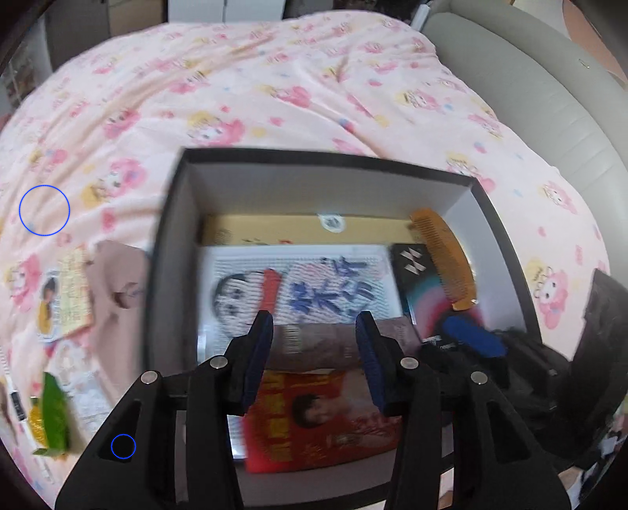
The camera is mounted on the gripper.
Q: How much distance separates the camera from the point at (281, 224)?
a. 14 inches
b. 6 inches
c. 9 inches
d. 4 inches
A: c
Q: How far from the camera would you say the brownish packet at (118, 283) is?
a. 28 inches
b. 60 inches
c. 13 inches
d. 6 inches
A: d
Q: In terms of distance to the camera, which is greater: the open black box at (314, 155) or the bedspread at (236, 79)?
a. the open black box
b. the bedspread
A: b
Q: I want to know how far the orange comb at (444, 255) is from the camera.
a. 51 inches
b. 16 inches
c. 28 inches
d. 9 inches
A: d
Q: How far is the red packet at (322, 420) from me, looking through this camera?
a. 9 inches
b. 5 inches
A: b
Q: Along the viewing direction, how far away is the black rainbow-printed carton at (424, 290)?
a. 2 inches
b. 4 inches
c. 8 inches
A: c
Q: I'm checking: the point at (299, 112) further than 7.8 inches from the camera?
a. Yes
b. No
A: a
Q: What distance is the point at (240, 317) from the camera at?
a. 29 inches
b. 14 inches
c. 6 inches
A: c
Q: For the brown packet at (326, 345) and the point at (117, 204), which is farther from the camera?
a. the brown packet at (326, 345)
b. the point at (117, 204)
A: b
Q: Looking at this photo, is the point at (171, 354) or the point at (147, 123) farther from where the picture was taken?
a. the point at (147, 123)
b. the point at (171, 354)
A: a
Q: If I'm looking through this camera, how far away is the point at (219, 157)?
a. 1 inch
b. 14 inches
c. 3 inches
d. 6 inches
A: d
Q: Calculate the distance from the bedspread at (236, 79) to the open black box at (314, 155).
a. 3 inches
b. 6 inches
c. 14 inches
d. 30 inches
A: c
